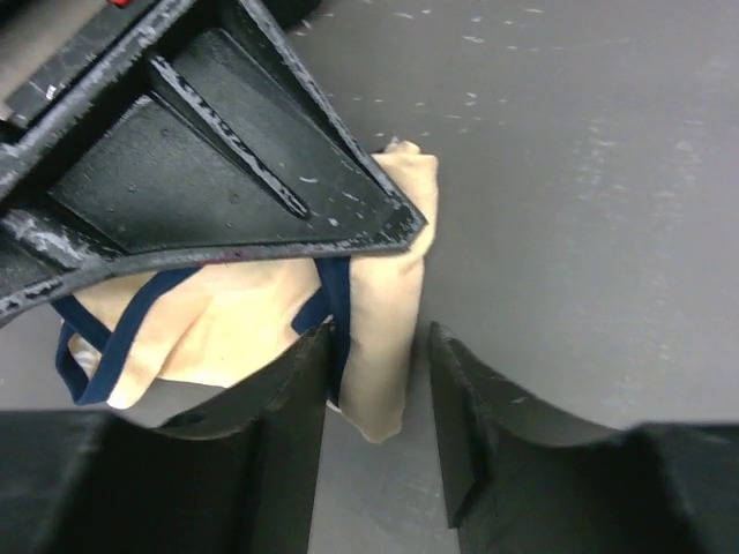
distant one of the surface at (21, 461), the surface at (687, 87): the surface at (687, 87)
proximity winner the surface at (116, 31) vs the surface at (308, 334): the surface at (116, 31)
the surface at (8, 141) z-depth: 3.1 inches
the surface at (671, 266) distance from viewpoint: 5.3 inches
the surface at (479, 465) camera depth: 2.8 inches
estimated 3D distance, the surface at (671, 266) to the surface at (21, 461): 6.0 inches
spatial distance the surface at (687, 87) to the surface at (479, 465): 5.1 inches
